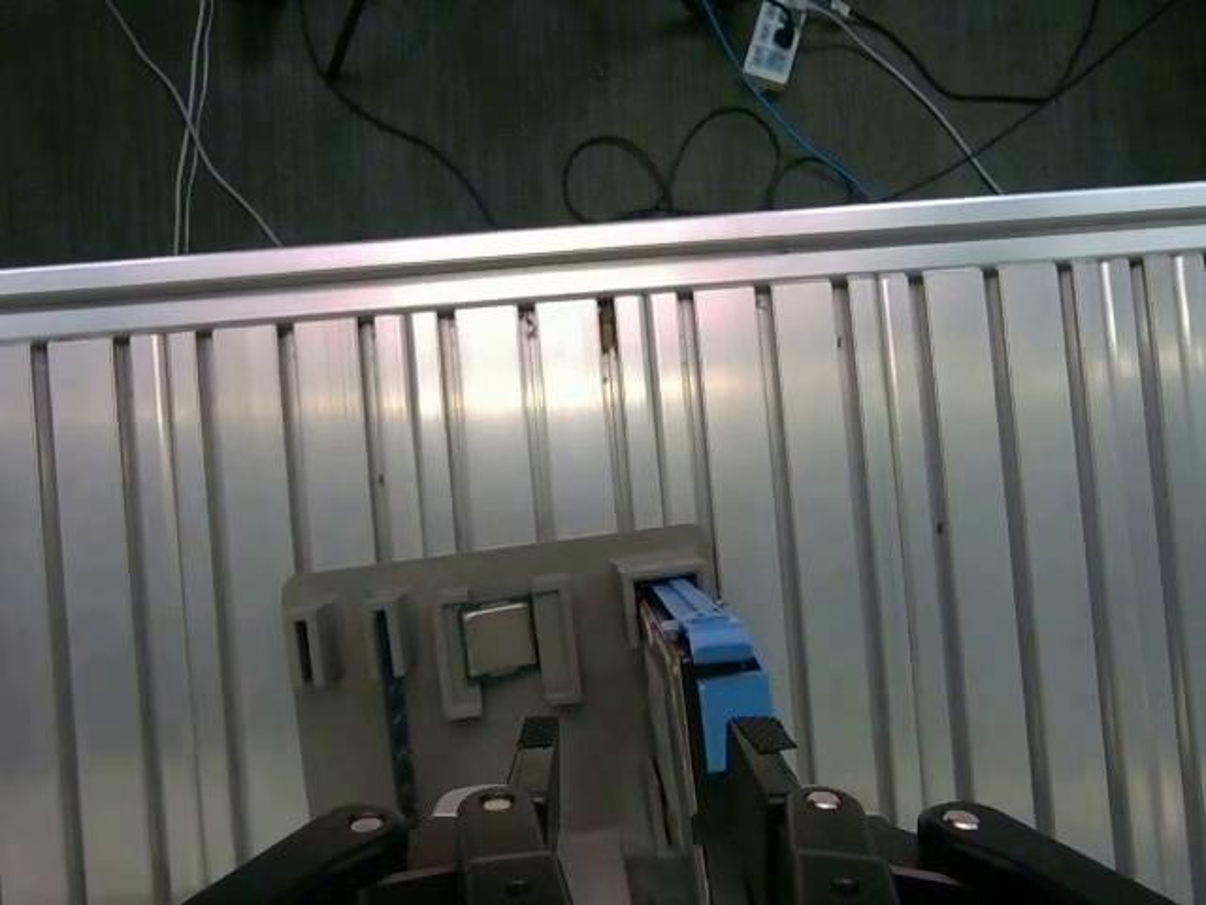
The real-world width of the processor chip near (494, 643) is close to 3.2 centimetres.
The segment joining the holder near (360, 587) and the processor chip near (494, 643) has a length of 7.0 centimetres.
